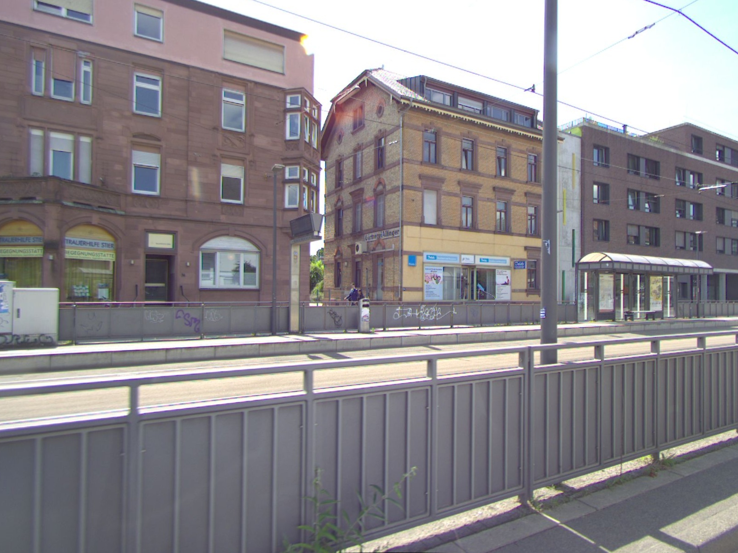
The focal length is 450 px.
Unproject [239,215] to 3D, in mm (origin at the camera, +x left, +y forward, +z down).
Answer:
(6300, 22568, -2858)

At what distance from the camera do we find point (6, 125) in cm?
1856

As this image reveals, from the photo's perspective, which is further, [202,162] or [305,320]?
[202,162]

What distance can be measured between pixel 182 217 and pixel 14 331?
11972 millimetres

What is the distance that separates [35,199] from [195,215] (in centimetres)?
588

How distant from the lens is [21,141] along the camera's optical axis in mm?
18781

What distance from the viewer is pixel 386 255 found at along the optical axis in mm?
28571

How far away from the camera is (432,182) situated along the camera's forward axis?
92.9 feet

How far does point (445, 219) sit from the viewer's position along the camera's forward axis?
28643mm

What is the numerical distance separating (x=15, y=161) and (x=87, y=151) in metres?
2.47

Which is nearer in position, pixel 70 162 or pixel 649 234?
pixel 70 162

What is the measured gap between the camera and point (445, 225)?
2862cm

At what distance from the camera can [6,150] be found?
60.8 ft

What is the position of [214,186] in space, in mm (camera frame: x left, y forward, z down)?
(7320, 22064, -4118)

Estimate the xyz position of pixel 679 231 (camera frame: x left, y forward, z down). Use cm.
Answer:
(-2975, 4200, -415)

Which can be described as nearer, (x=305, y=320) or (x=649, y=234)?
(x=305, y=320)

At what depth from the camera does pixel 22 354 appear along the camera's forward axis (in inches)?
349

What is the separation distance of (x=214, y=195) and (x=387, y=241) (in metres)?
10.8

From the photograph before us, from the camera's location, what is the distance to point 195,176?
21672 millimetres

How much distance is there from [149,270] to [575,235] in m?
29.8

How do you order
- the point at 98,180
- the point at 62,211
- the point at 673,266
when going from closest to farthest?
the point at 62,211 → the point at 98,180 → the point at 673,266

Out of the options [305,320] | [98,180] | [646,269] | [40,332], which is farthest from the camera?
[646,269]

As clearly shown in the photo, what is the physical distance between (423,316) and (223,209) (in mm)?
11734
